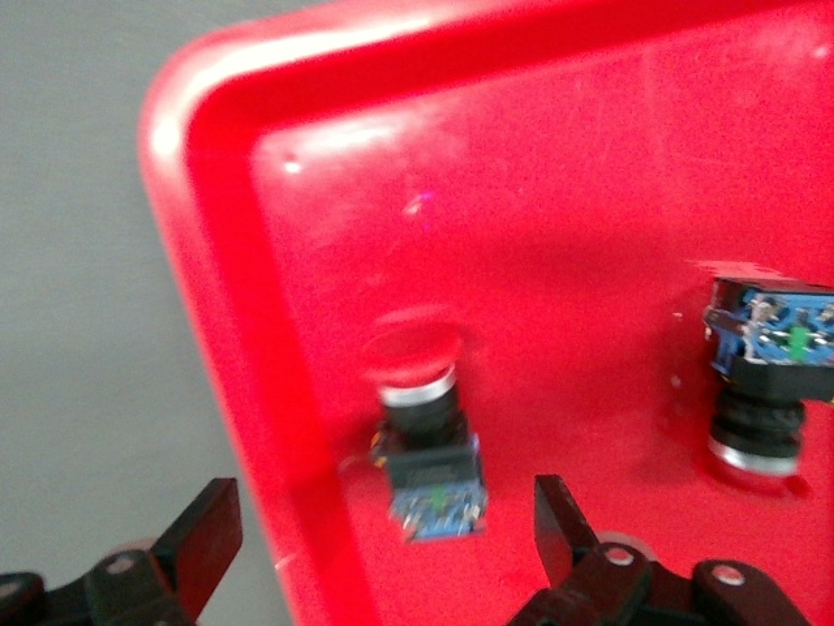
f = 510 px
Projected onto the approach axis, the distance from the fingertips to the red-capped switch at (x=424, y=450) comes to 0.7 inches.
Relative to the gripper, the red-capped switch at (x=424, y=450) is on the right.
